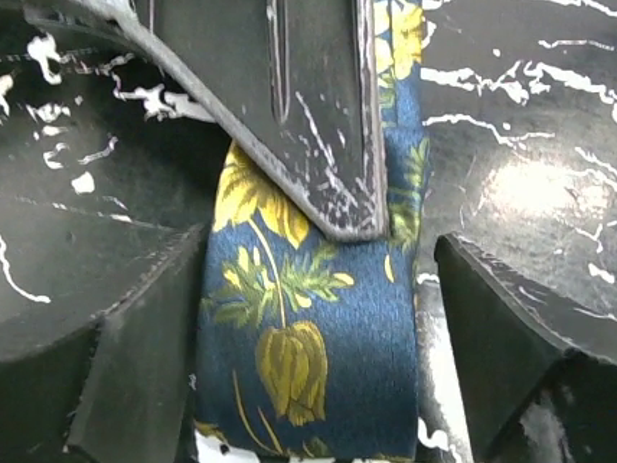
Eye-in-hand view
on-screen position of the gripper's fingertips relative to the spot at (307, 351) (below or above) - Above.
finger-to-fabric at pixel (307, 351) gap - 3.9 cm.
